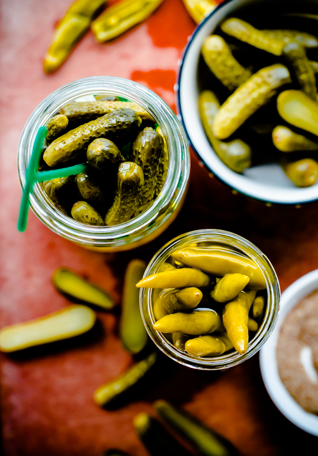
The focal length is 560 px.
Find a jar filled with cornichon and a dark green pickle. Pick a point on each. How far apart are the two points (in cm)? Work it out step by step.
Jar filled with cornichon: at (108, 163), depth ≈ 26.0 cm
Dark green pickle: at (148, 163), depth ≈ 27.3 cm
Offset in the image plane ≈ 1.8 cm
Depth offset = 27.3 - 26.0 = 1.3 cm
Total distance = √(offset in the image plane² + depth offset²) = √(1.8² + 1.3²) = 2.2 cm
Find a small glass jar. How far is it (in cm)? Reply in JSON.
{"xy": [162, 202], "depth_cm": 28.0}
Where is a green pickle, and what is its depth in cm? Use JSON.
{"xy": [90, 132], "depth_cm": 27.1}
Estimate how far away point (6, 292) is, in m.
0.37
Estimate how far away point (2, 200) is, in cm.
36.3
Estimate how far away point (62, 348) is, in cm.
36.2
